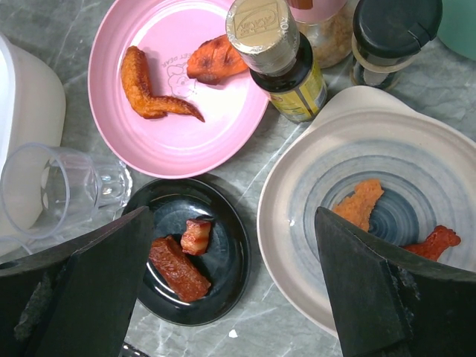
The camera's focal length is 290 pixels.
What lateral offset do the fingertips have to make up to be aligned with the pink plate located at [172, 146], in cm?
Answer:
6.8 cm left
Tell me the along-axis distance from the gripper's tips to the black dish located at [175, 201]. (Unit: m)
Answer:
0.090 m
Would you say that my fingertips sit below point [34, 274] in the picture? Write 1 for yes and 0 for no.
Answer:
0
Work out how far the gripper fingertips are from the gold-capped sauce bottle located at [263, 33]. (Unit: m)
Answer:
0.084 m
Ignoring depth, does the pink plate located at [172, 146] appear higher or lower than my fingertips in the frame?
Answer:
higher
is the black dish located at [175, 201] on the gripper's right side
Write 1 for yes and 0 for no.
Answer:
0
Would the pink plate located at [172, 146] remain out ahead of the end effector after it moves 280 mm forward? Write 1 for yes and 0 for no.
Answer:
0
